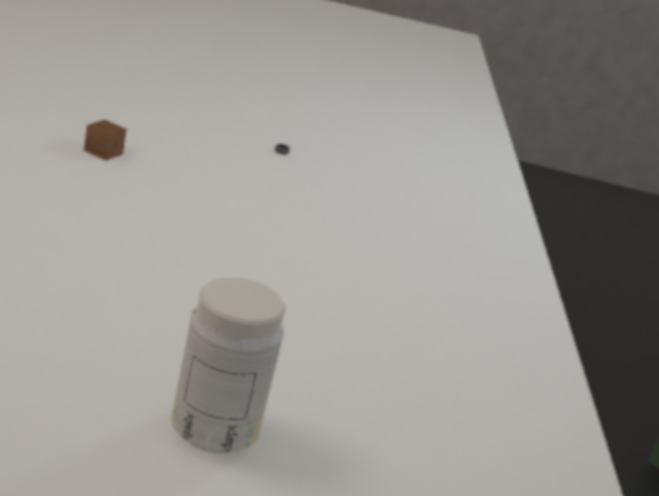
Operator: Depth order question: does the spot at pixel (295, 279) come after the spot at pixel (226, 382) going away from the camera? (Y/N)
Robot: Y.
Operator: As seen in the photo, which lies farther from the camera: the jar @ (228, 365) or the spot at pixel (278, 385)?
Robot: That's the spot at pixel (278, 385).
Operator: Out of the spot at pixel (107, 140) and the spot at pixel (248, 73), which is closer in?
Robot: The spot at pixel (107, 140) sits closer.
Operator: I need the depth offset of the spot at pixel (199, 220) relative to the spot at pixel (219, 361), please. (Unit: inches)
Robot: The spot at pixel (199, 220) sits 14.0 in further back.
